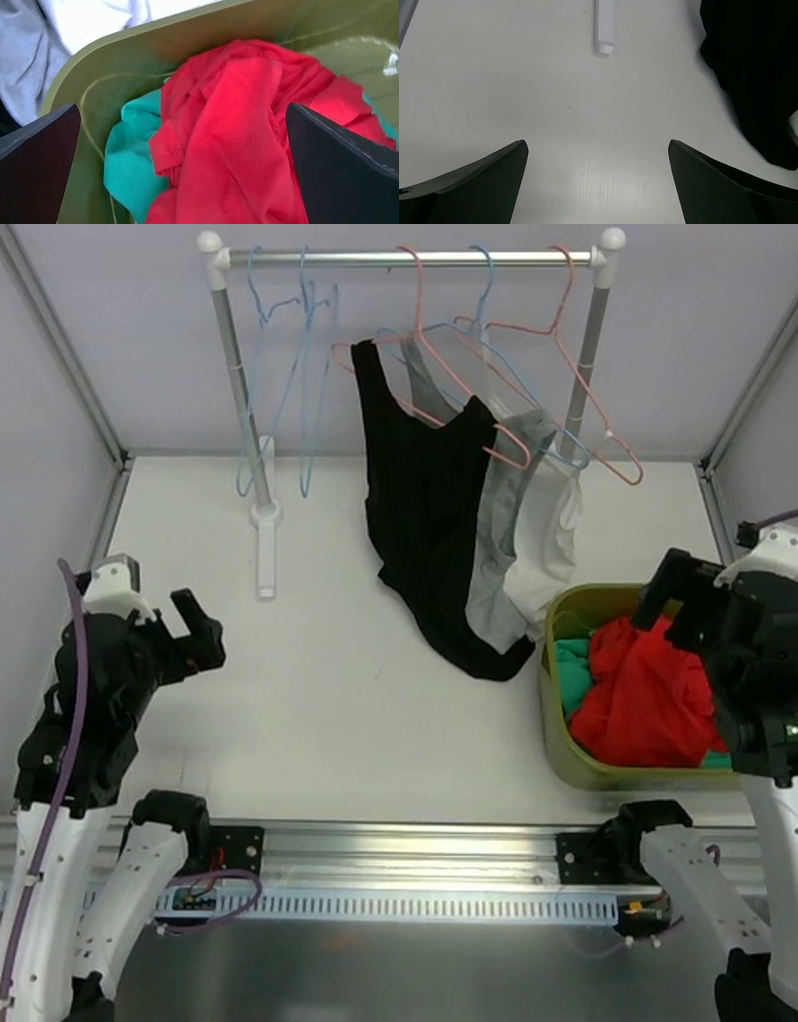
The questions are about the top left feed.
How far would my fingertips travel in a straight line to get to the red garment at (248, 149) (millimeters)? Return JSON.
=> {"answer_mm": 130}
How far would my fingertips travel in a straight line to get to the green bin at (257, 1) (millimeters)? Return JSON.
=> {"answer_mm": 174}
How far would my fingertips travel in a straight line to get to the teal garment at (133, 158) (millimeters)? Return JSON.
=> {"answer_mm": 206}
